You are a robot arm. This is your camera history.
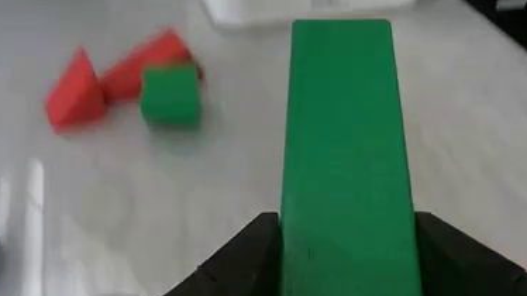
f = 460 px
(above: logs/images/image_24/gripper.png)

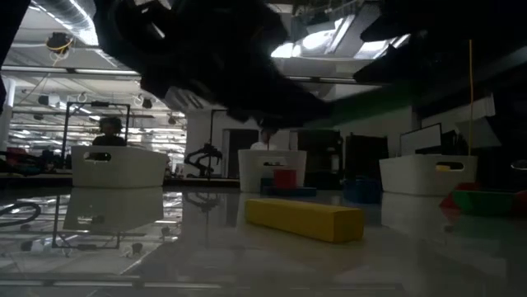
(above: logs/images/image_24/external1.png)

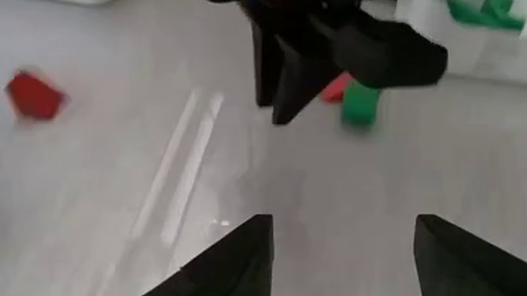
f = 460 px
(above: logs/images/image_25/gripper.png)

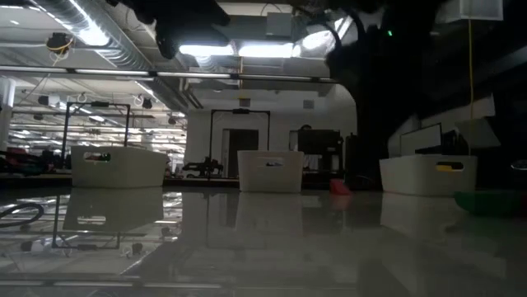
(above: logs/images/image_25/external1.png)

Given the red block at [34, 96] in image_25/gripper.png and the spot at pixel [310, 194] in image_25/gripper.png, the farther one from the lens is the red block at [34, 96] in image_25/gripper.png.
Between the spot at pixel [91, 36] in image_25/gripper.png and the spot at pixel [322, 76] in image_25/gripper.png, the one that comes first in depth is the spot at pixel [322, 76] in image_25/gripper.png.
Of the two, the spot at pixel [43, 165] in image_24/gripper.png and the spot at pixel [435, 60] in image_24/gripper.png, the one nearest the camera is the spot at pixel [43, 165] in image_24/gripper.png.
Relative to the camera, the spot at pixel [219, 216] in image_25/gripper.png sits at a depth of 33.1 centimetres.
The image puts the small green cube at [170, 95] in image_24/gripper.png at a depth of 24.8 centimetres.
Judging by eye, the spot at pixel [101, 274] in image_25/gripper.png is 29.7 centimetres from the camera.
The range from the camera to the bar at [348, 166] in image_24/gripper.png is 10.3 centimetres.
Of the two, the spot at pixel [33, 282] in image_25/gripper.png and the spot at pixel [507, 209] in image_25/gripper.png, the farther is the spot at pixel [507, 209] in image_25/gripper.png.
